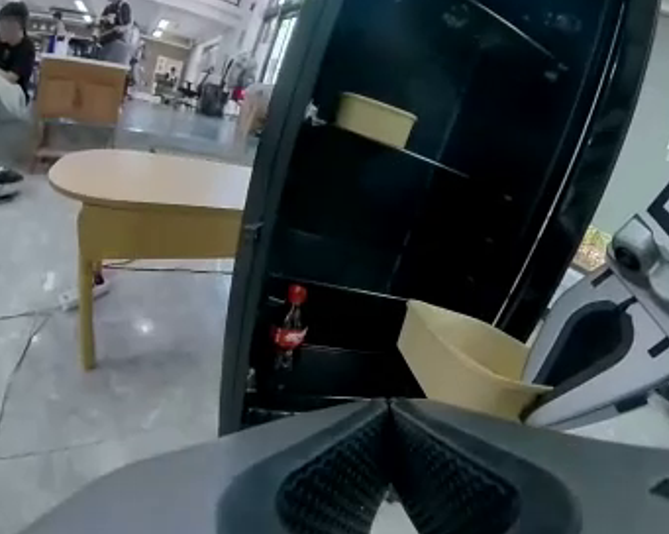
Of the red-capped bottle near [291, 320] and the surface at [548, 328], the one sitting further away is the red-capped bottle near [291, 320].
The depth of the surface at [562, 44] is 10.3 in.
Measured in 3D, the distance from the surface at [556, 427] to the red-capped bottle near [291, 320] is 15.4 in.
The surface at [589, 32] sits 9.0 in from the camera.
